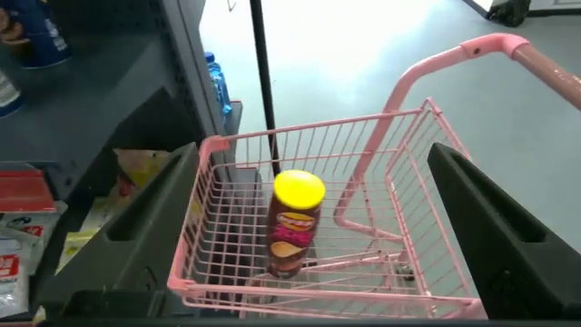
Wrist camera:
Report the depth value at the surface at [285, 65].
[A] 3167 millimetres
[B] 2081 millimetres
B
Report the depth value at the surface at [318, 115].
[A] 370 millimetres
[B] 172 millimetres
[C] 1702 millimetres
[D] 793 millimetres
C
Report the depth value at the surface at [117, 29].
[A] 784 millimetres
[B] 1437 millimetres
[C] 427 millimetres
[D] 2636 millimetres
C
Report the depth value at the surface at [479, 160].
[A] 182 millimetres
[B] 1433 millimetres
[C] 721 millimetres
[D] 363 millimetres
B
Report the depth value at the surface at [52, 269].
[A] 3470 millimetres
[B] 994 millimetres
[C] 1857 millimetres
[D] 532 millimetres
D
Report the depth value at the surface at [216, 84].
[A] 737 millimetres
[B] 477 millimetres
A
The surface at [35, 59] — depth?
[A] 91 millimetres
[B] 846 millimetres
[C] 191 millimetres
[D] 402 millimetres
D
